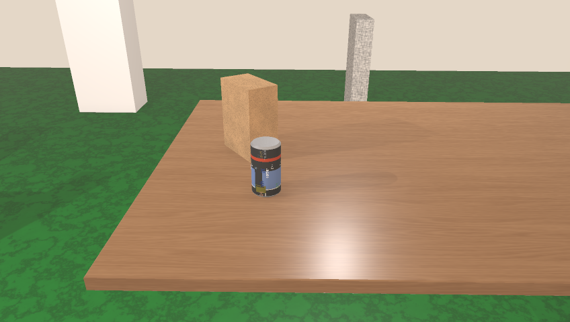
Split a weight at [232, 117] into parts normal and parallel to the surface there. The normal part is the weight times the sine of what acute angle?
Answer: Approximately 0 degrees
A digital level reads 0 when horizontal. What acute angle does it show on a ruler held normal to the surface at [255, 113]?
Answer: Approximately 0 degrees
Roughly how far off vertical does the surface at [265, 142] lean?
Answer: Approximately 90 degrees
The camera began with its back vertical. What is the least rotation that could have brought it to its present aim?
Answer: Approximately 26 degrees
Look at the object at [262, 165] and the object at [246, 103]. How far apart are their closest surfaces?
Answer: Approximately 11.8 cm
